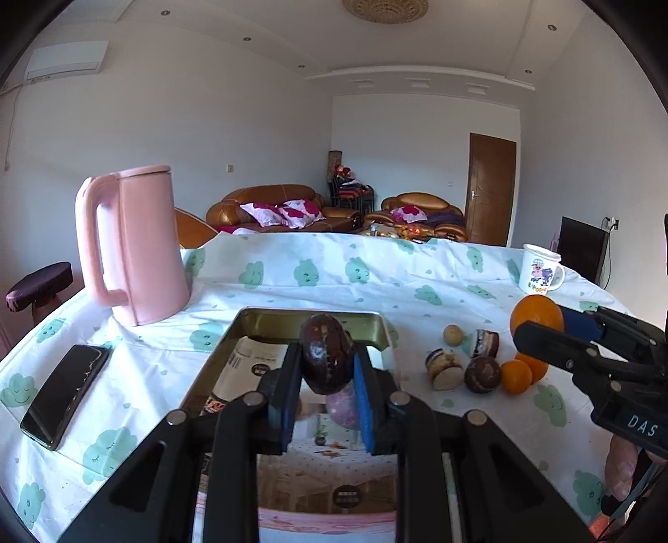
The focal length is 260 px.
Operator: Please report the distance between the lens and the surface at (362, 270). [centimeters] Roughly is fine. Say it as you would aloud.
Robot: forty-six centimetres
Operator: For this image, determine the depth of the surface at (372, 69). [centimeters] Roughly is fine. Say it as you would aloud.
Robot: two hundred eighty-one centimetres
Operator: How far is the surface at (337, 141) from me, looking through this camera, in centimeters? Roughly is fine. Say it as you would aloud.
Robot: four hundred thirty-nine centimetres
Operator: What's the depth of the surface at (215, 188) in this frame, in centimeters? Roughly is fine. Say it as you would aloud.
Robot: two hundred fifty-one centimetres
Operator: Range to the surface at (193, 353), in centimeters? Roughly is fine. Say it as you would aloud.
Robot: twenty-four centimetres
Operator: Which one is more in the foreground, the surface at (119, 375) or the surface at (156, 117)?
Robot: the surface at (119, 375)
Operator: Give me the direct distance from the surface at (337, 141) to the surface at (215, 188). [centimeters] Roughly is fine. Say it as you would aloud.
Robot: two hundred ninety-three centimetres
